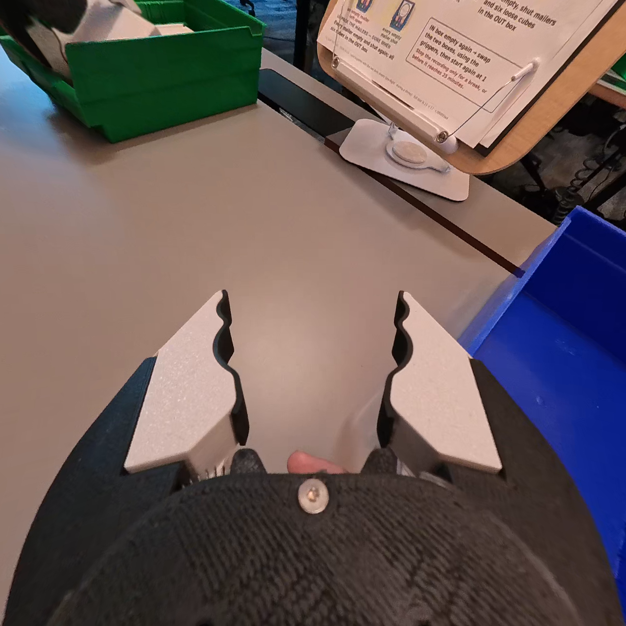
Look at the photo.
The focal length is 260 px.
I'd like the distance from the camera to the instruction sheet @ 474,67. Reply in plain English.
From the viewpoint of this photo, the instruction sheet @ 474,67 is 27.7 cm away.
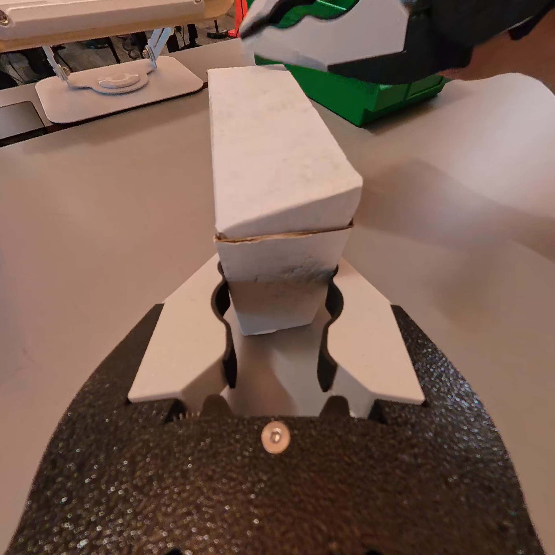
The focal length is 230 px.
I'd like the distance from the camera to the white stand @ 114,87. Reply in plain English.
From the viewpoint of this photo, the white stand @ 114,87 is 35.4 cm away.
